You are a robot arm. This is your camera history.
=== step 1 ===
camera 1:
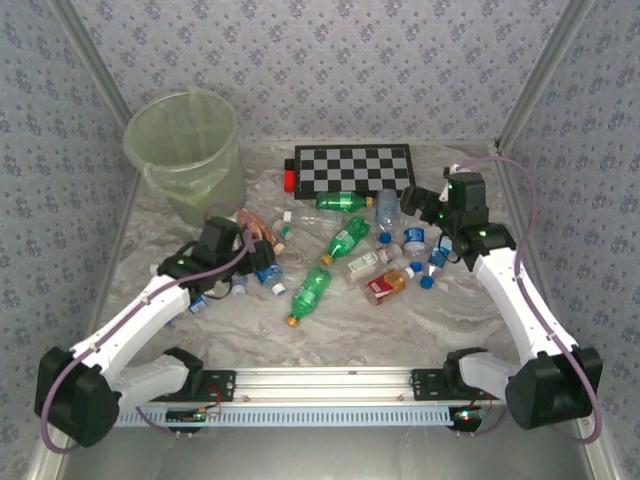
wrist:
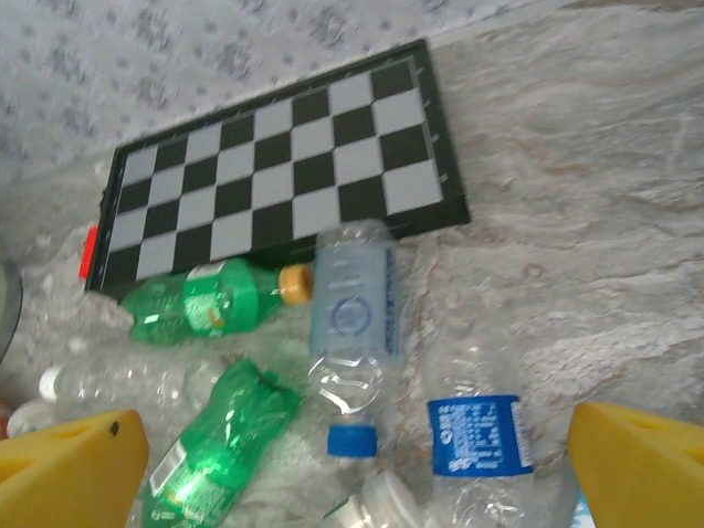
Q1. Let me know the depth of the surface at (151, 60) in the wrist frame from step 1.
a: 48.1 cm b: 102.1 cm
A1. a

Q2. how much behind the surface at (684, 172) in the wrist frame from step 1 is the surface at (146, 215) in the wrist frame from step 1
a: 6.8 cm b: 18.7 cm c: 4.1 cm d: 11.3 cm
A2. d

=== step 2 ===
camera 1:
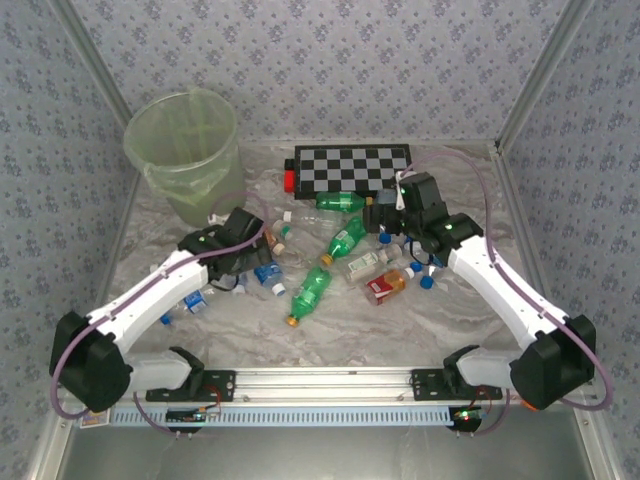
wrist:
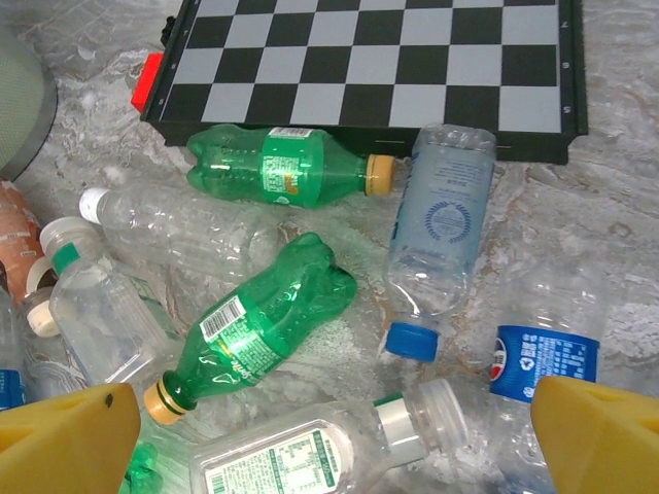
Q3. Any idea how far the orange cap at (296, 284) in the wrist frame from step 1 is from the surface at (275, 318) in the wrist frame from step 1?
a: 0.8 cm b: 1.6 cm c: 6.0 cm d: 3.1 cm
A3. c

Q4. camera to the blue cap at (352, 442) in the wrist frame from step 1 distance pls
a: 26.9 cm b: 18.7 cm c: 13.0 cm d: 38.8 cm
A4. a

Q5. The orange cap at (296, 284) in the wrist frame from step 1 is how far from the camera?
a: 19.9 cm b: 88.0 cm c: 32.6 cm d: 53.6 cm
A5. c

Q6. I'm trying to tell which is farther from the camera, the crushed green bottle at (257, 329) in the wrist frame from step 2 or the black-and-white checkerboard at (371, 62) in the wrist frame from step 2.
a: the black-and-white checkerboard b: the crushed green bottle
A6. a

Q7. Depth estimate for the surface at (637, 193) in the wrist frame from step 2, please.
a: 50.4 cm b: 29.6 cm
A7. b

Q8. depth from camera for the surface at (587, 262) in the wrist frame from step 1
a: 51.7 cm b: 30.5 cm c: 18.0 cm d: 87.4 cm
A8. b

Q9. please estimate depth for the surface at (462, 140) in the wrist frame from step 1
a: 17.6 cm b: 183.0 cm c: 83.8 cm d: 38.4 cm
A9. d

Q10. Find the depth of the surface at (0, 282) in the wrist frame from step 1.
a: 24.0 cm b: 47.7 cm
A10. b

